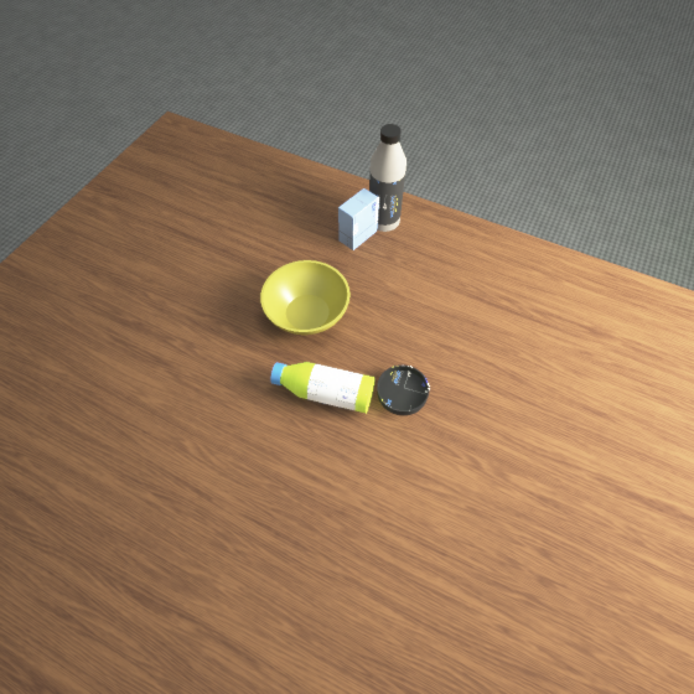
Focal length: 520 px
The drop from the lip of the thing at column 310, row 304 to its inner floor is 4.5 cm.
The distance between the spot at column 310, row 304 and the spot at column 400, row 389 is 20.1 cm.
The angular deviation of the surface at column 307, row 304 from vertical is 90 deg.
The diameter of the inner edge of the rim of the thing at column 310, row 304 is 12.4 cm.
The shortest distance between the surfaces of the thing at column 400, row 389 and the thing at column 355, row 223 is 23.7 cm.
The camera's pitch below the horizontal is 59 deg.
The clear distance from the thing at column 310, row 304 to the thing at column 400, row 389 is 9.9 cm.
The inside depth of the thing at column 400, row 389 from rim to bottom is 1.1 cm.
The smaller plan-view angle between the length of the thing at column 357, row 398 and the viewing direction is 75 deg.
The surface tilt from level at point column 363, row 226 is 90 deg.
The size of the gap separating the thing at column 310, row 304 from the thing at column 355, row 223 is 8.0 cm.
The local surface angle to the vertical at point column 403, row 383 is 90 deg.
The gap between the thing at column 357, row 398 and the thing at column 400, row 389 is 0.5 cm.
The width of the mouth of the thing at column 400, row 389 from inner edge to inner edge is 6.9 cm.
